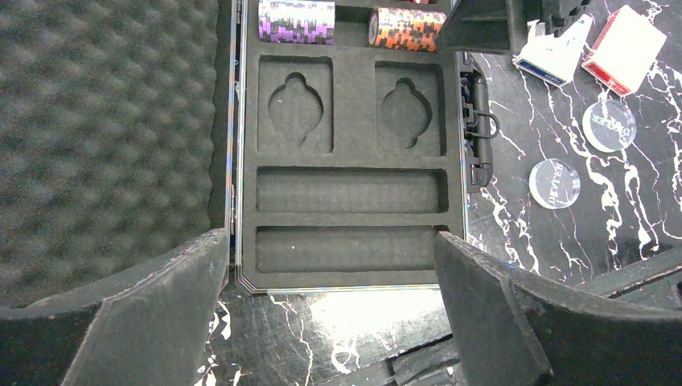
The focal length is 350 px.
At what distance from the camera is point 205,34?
0.303 meters

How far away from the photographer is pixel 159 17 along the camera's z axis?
0.274m

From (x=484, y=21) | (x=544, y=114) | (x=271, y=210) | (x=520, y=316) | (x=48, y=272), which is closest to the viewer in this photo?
(x=520, y=316)

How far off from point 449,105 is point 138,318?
31.7 centimetres

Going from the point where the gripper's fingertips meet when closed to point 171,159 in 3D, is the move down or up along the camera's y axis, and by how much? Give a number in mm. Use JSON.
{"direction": "up", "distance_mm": 47}

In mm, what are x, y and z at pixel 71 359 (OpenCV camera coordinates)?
(-48, 30, 63)

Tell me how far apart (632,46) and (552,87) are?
111 millimetres

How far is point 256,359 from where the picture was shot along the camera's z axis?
331mm

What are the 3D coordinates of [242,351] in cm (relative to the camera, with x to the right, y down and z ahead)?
(-8.8, 14.8, 33.0)

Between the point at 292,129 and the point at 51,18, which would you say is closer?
the point at 51,18

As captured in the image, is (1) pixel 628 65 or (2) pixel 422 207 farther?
(1) pixel 628 65

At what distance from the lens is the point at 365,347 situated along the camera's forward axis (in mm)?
347

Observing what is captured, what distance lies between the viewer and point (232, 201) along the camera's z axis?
293 mm

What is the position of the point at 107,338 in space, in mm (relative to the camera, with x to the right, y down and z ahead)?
(-48, 30, 72)

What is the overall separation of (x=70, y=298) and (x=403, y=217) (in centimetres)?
26.5

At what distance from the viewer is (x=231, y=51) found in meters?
0.305

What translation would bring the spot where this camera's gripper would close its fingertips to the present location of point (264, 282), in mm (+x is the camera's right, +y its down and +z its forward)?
(-56, 54, 140)

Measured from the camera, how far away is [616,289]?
39.5 cm

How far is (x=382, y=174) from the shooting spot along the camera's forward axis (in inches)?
13.10

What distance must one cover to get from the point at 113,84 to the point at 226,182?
0.346 feet

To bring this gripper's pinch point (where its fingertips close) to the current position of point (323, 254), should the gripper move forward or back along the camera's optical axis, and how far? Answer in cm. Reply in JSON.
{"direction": "forward", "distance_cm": 17.1}

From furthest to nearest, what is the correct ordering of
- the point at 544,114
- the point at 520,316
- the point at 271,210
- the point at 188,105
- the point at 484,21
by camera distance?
the point at 544,114, the point at 271,210, the point at 188,105, the point at 484,21, the point at 520,316

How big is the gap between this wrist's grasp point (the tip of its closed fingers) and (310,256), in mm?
174

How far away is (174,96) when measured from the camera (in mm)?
279

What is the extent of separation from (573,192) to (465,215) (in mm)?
173

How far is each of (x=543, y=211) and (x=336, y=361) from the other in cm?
28.0

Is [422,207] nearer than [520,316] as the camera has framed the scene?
No
